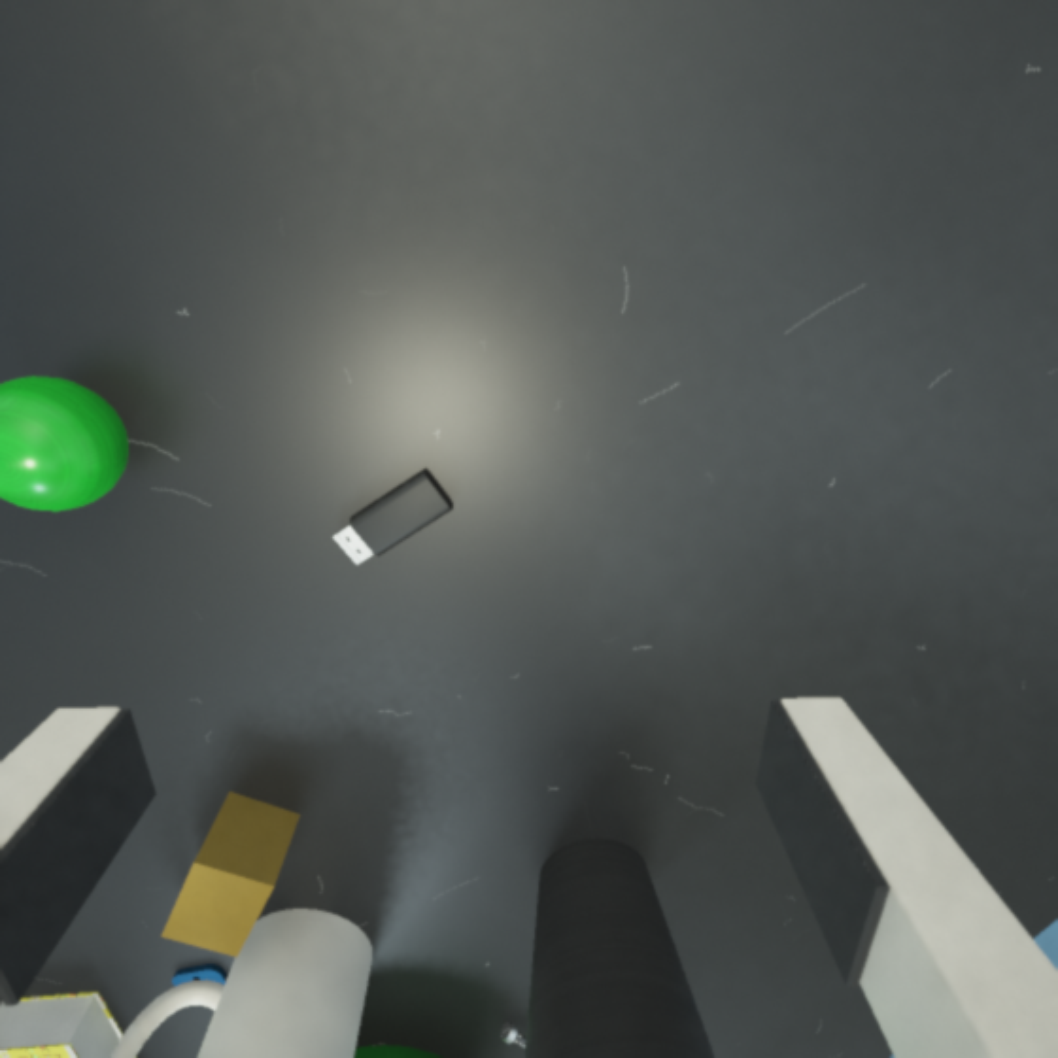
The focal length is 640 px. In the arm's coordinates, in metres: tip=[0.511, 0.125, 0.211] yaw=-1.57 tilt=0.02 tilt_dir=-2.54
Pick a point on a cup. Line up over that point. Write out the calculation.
Cup: pixel (607, 962)
Spot straight below the gripper: (486, 457)
Offset right in the picture ≈ 0.046 m
Offset up in the picture ≈ -0.191 m
Picture right, in the arm's axes = (cos(yaw), sin(yaw)) = (cos(-1.57), sin(-1.57)) = (0.001, -1.000)
Picture up, in the arm's axes = (-sin(yaw), cos(yaw)) = (1.000, 0.001)
Move = offset right × picture right + offset up × picture up = 0.046 × (0.001, -1.000) + (-0.191) × (1.000, 0.001) = (-0.191, -0.046) m
Target = tip + move = (0.511, 0.125) + (-0.191, -0.046) = (0.320, 0.079) m
Distance to move = √((-0.191)² + (-0.046)²) = 0.196 m
Already lined up (within 0.02 m)? 0.196 ≥ 0.02, so no
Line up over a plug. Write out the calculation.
Plug: pixel (395, 516)
Spot straight below the gripper: (486, 457)
Offset right in the picture ≈ -0.033 m
Offset up in the picture ≈ -0.019 m
Picture right, in the arm's axes = (cos(yaw), sin(yaw)) = (cos(-1.57), sin(-1.57)) = (0.001, -1.000)
Picture up, in the arm's axes = (-sin(yaw), cos(yaw)) = (1.000, 0.001)
Move = offset right × picture right + offset up × picture up = -0.033 × (0.001, -1.000) + (-0.019) × (1.000, 0.001) = (-0.019, 0.033) m
Target = tip + move = (0.511, 0.125) + (-0.019, 0.033) = (0.492, 0.158) m
Distance to move = √((-0.019)² + 0.033²) = 0.038 m
Already lined up (within 0.02 m)? 0.038 ≥ 0.02, so no
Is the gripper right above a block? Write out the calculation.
Block: pixel (233, 875)
Spot straight below the gripper: (486, 457)
Offset right in the picture ≈ -0.109 m
Offset up in the picture ≈ -0.170 m
Picture right, in the arm's axes = (cos(yaw), sin(yaw)) = (cos(-1.57), sin(-1.57)) = (0.001, -1.000)
Picture up, in the arm's axes = (-sin(yaw), cos(yaw)) = (1.000, 0.001)
Move = offset right × picture right + offset up × picture up = -0.109 × (0.001, -1.000) + (-0.170) × (1.000, 0.001) = (-0.170, 0.109) m
Target = tip + move = (0.511, 0.125) + (-0.170, 0.109) = (0.341, 0.234) m
Distance to move = √((-0.170)² + 0.109²) = 0.202 m
Lined up (within 0.02 m)? 0.202 ≥ 0.02, so no
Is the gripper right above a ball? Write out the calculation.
Ball: pixel (57, 444)
Spot straight below the gripper: (486, 457)
Offset right in the picture ≈ -0.125 m
Offset up in the picture ≈ 0.018 m
Picture right, in the arm's axes = (cos(yaw), sin(yaw)) = (cos(-1.57), sin(-1.57)) = (0.001, -1.000)
Picture up, in the arm's axes = (-sin(yaw), cos(yaw)) = (1.000, 0.001)
Move = offset right × picture right + offset up × picture up = -0.125 × (0.001, -1.000) + 0.018 × (1.000, 0.001) = (0.018, 0.125) m
Target = tip + move = (0.511, 0.125) + (0.018, 0.125) = (0.529, 0.250) m
Distance to move = √(0.018² + 0.125²) = 0.126 m
Lined up (within 0.02 m)? 0.126 ≥ 0.02, so no
